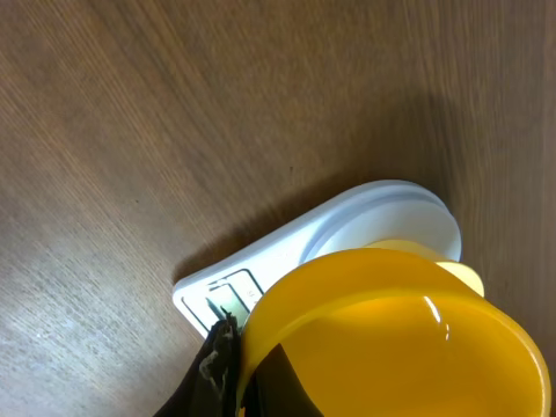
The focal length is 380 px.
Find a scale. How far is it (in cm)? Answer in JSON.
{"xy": [387, 209], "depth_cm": 26.5}
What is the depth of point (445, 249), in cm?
29.3
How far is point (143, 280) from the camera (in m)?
0.279
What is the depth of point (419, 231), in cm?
27.9
